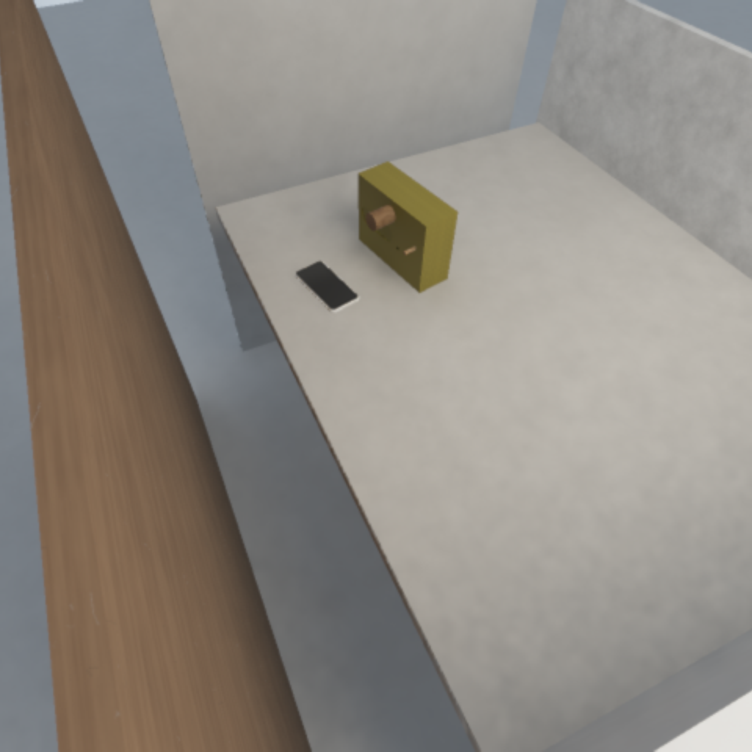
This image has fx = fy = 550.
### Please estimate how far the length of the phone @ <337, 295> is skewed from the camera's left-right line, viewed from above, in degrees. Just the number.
53

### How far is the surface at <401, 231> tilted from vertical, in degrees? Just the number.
0

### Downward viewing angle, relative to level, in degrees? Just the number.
52

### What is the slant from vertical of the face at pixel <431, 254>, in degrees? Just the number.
0

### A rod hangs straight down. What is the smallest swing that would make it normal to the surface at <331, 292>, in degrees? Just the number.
0

